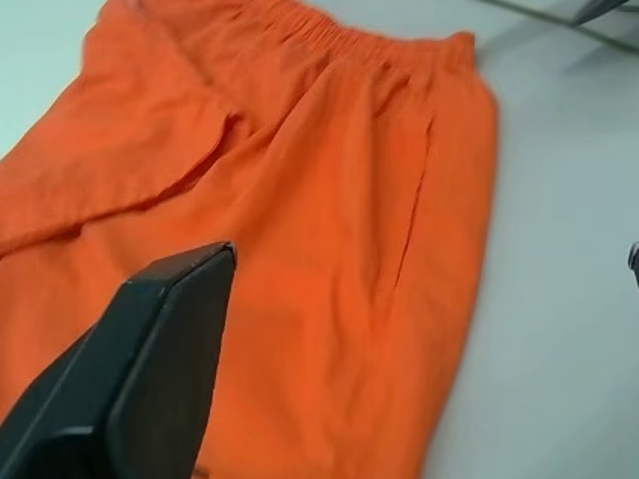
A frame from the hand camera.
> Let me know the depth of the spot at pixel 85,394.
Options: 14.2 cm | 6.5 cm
6.5 cm
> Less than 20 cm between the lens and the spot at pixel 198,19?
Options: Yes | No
No
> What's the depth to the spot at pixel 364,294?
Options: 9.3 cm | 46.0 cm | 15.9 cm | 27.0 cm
27.0 cm
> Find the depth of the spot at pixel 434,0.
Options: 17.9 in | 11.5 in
17.9 in
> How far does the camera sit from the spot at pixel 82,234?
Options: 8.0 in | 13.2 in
13.2 in
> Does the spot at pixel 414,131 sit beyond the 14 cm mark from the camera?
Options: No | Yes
Yes
